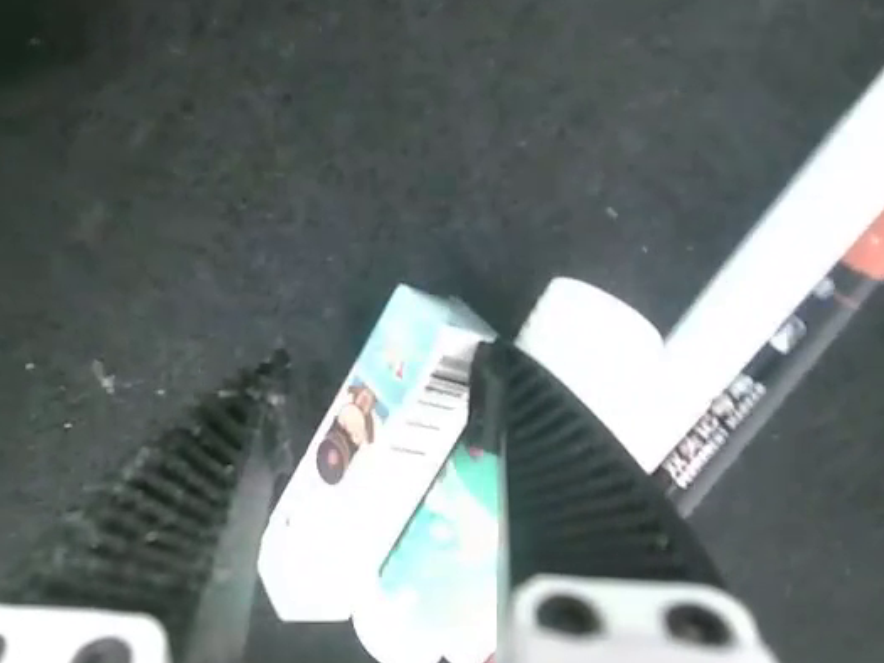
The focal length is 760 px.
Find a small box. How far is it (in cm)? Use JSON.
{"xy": [393, 424], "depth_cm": 12.7}
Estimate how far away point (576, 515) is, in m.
0.091
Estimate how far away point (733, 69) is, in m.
0.114
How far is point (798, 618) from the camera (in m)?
0.161
